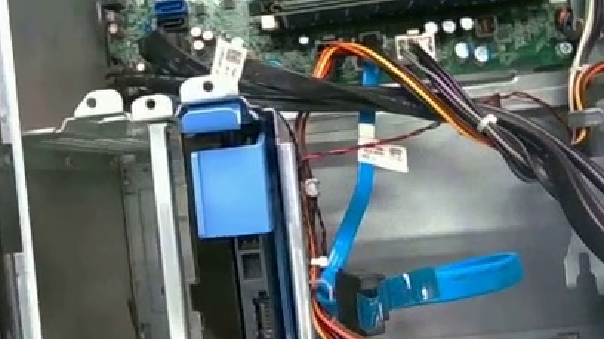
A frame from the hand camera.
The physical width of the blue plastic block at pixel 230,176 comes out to 22 mm.
